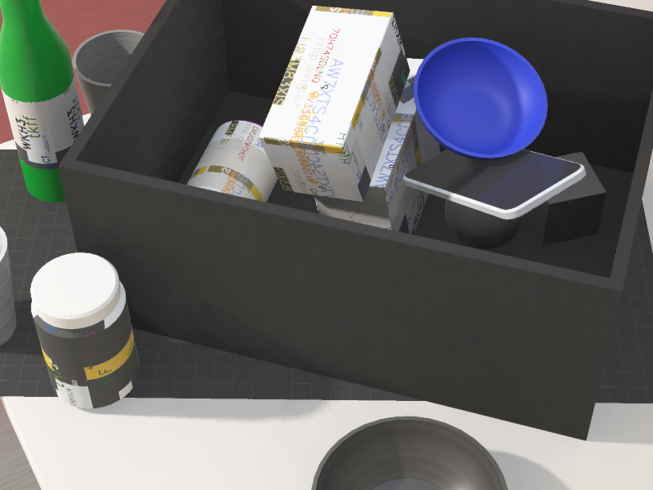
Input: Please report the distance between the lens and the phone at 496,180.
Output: about 96.9 centimeters
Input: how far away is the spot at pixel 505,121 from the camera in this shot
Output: about 103.3 centimeters
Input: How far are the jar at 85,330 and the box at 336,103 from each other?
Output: about 24.6 centimeters
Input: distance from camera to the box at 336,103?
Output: about 96.1 centimeters
